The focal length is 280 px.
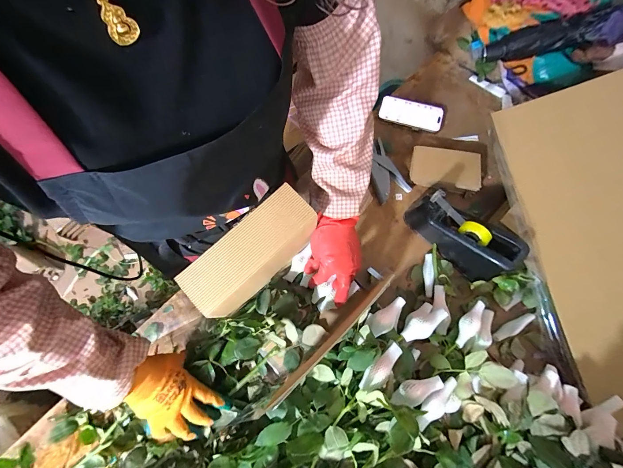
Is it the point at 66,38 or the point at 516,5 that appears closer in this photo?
the point at 66,38

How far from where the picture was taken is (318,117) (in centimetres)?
40.4

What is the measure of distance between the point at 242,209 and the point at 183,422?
0.348 m

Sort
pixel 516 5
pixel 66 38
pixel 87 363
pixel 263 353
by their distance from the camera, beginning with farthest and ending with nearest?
pixel 516 5
pixel 263 353
pixel 87 363
pixel 66 38

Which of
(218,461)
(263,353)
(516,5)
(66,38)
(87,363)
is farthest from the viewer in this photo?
(516,5)

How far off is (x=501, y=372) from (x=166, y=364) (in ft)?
1.628

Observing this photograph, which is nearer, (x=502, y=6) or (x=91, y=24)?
(x=91, y=24)

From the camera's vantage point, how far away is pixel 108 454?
484 millimetres

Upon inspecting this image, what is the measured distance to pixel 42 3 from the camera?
5.53 inches

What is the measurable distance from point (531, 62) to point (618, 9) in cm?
13.1

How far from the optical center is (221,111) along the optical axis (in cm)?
22.7

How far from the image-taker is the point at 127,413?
0.488m

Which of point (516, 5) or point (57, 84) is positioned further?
point (516, 5)

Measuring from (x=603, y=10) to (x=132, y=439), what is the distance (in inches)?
44.69

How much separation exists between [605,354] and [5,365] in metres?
1.028

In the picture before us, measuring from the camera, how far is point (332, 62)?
0.333 metres

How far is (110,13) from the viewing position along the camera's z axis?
157mm

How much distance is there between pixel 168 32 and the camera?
0.595 ft

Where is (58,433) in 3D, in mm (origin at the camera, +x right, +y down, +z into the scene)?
(-428, 337, 470)

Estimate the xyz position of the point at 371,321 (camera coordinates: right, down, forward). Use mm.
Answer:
(100, 145, 471)

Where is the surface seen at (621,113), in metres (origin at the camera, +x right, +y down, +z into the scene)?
(0.537, -0.209, 0.495)

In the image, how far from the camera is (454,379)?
41.7cm

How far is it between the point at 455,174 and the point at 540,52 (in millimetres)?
297
